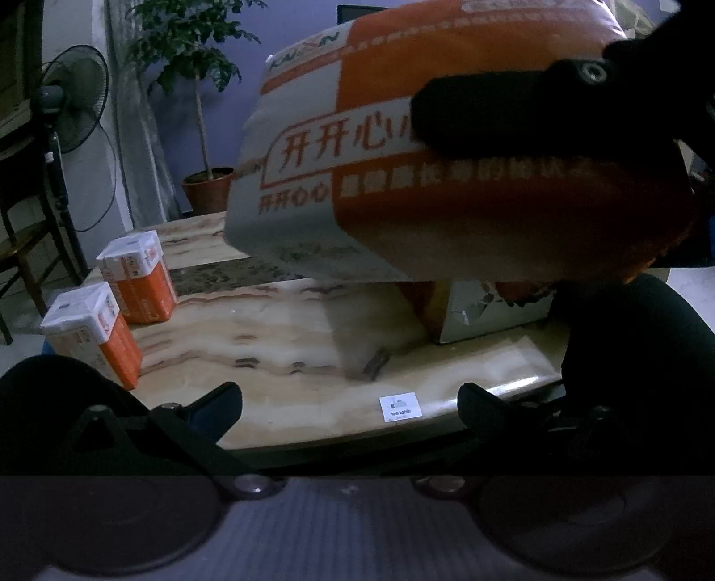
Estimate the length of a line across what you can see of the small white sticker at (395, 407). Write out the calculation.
Physical size ≈ 4.3 cm
Edges: (381, 410), (419, 404)
Apparent size = sqrt((419 - 381)^2 + (410 - 404)^2) = 38 px
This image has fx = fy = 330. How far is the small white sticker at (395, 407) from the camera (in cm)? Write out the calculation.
Distance = focal length * physical size / apparent size = 330 * 4.3 / 38 = 37.3 cm
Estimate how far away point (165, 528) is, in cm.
4.0
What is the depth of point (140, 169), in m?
1.118
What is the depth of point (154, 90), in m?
1.095
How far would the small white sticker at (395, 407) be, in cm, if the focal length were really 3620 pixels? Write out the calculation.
Distance = focal length * physical size / apparent size = 3620 * 4.3 / 38 = 409.6 cm
